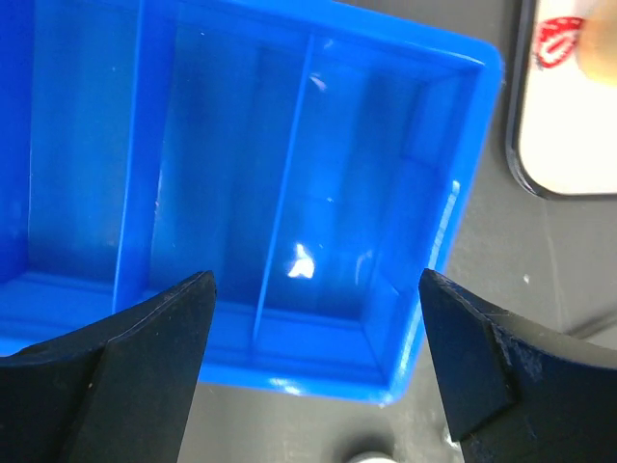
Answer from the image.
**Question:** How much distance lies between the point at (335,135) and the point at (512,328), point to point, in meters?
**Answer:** 0.196 m

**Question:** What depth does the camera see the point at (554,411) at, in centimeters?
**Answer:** 6.3 cm

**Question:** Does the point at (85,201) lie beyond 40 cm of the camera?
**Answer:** No

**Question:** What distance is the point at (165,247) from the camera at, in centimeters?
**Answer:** 27.0 cm

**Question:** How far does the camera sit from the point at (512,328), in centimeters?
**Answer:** 8.7 cm

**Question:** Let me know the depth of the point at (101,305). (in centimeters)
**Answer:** 24.4 cm

